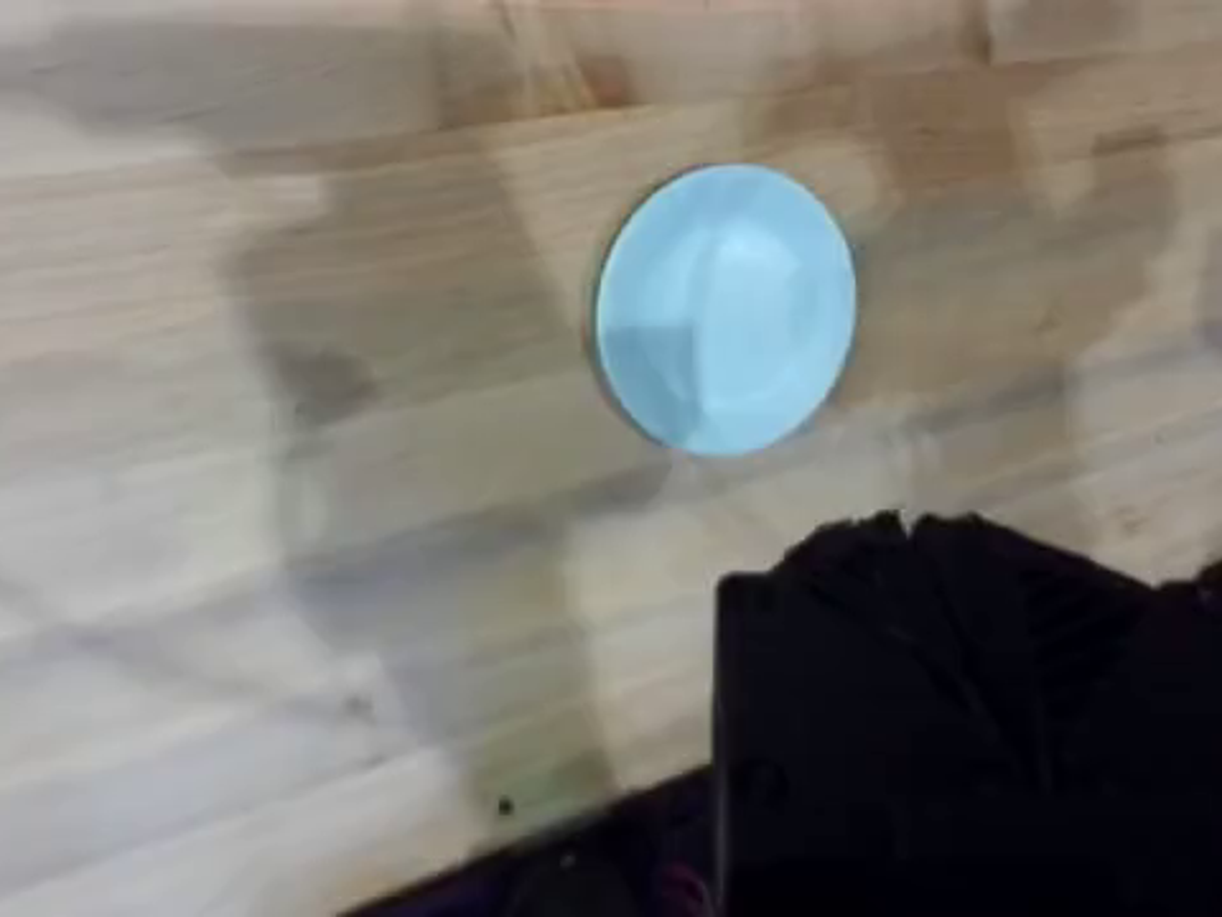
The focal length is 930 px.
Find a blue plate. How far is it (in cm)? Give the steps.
Pixel: (726, 306)
Endpoints: (723, 164), (723, 457)
Size in pixels = 457 − 164 = 293 px
Physical size ≈ 11.7 cm
Distance from the camera = focal length × physical size ÷ size in pixels = 930 × 11.7 ÷ 293 = 37.1 cm
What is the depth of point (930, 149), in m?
0.400
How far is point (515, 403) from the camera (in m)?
0.354
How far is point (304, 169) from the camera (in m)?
0.306
